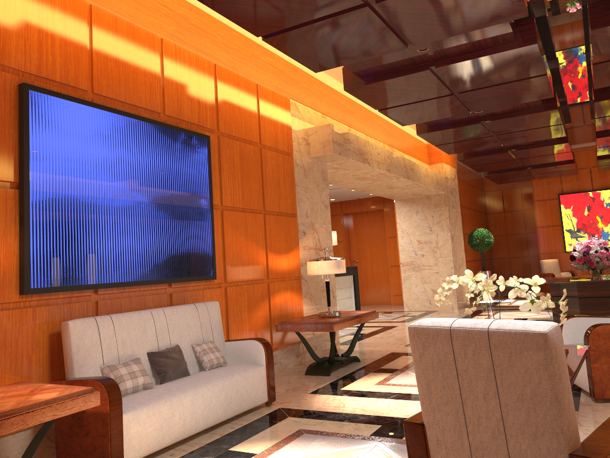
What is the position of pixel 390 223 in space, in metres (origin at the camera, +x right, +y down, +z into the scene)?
(2.38, 0.45, 14.68)

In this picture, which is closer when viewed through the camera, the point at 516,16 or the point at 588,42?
the point at 516,16

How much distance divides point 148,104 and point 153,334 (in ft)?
6.66

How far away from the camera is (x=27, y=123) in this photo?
364 cm

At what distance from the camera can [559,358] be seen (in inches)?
64.4

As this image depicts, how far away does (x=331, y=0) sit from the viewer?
4.20 metres

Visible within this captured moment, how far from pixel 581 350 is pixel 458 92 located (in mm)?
4020

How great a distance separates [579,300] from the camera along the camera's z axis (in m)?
7.69

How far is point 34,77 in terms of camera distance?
3.81 metres

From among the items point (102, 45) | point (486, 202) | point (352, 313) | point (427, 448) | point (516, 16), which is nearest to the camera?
point (427, 448)

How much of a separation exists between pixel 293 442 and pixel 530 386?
92.8 inches

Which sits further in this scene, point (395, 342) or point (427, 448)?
point (395, 342)

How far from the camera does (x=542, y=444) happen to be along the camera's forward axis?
1.67 metres

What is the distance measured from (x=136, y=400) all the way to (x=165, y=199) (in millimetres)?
1840

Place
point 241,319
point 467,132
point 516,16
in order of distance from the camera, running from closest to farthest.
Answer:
point 516,16, point 241,319, point 467,132

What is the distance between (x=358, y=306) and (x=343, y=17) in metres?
8.48

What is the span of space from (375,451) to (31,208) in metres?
2.79

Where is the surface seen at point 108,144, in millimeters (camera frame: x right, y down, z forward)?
(-1579, -507, 4234)

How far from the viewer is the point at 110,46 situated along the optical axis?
4437 mm

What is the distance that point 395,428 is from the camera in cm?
379

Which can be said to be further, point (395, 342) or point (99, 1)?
point (395, 342)

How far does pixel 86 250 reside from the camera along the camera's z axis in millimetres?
3945

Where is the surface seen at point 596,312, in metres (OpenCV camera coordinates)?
(4.19, 1.50, 7.58)
